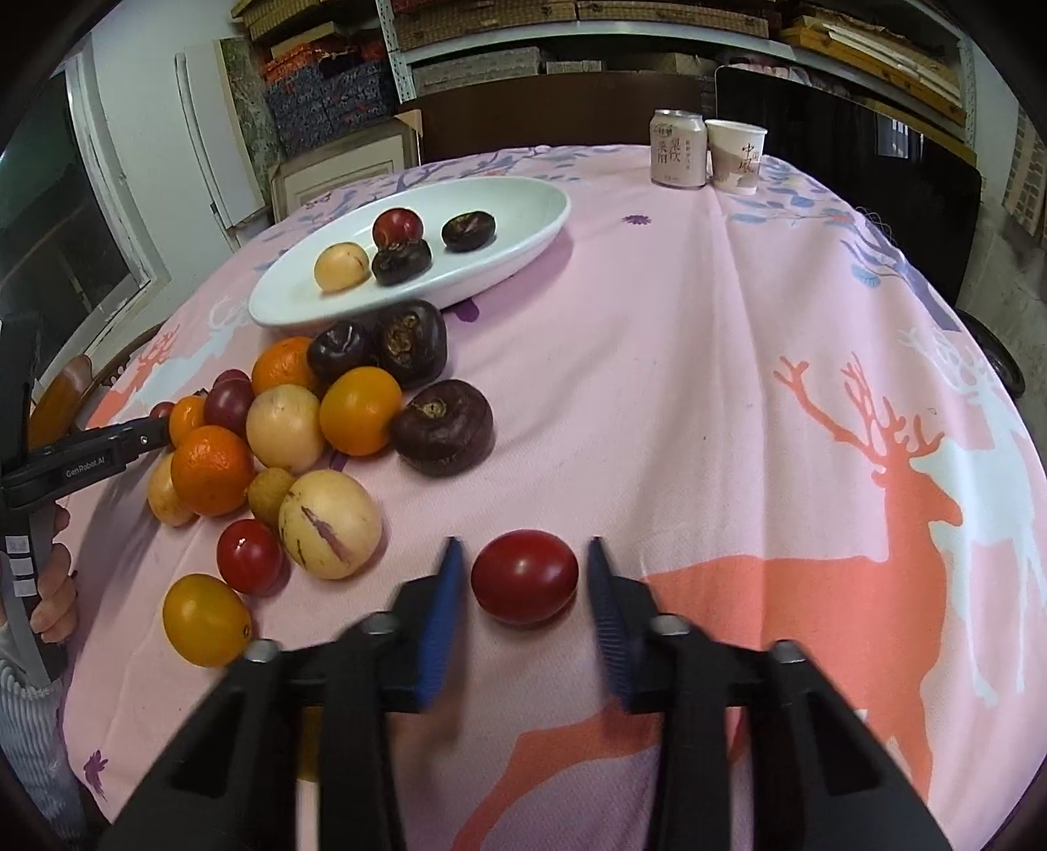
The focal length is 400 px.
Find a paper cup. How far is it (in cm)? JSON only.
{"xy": [736, 146], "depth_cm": 29.5}
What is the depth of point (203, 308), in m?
0.333
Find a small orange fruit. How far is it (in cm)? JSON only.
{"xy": [212, 465], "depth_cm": 14.2}
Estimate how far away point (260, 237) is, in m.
0.469
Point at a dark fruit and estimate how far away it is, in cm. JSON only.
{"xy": [445, 433], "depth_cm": 15.0}
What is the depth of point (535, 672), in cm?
10.4
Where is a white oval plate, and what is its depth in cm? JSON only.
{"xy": [529, 208], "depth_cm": 29.5}
